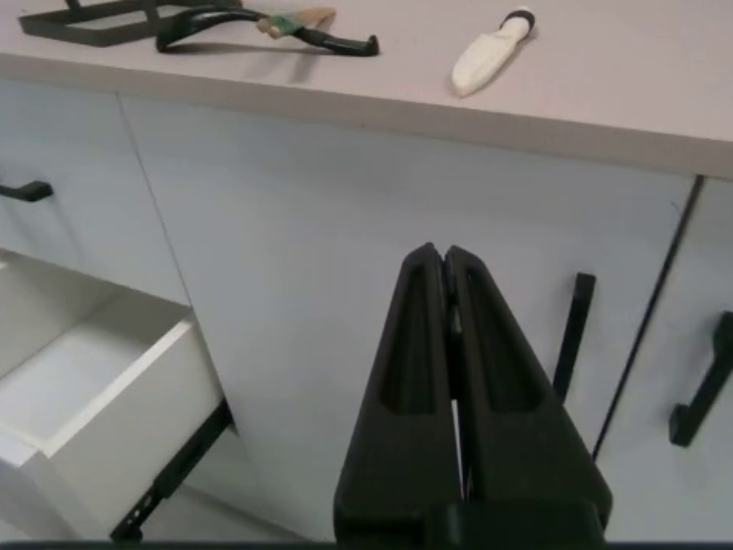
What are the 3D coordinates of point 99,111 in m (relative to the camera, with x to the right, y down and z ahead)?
(-0.209, -0.129, 0.409)

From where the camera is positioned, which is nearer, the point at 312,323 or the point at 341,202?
the point at 341,202

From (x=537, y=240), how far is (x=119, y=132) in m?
0.334

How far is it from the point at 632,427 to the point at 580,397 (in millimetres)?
46

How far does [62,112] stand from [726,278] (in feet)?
1.648

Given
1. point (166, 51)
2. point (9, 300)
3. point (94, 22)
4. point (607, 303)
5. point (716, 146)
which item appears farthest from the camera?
point (9, 300)

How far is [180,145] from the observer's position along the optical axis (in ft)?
1.269

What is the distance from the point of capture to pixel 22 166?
0.509 m

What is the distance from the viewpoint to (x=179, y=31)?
0.368m

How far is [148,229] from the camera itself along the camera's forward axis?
1.554 ft

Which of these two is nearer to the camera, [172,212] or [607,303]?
[607,303]

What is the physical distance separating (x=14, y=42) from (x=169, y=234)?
0.199 m

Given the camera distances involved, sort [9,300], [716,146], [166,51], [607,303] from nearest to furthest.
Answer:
[716,146] → [607,303] → [166,51] → [9,300]

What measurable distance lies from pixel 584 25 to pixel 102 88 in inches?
15.66

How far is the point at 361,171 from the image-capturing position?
0.327 metres

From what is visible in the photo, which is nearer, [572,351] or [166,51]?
[572,351]

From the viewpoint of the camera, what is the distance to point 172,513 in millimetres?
864

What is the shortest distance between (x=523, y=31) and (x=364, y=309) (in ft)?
0.810

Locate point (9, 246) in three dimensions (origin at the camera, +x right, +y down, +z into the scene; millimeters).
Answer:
(-416, -33, 619)

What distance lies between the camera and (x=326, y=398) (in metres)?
0.512

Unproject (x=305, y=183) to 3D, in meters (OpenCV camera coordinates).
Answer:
(-0.042, -0.064, 0.355)

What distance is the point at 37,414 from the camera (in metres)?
0.655

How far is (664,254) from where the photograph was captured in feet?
0.905
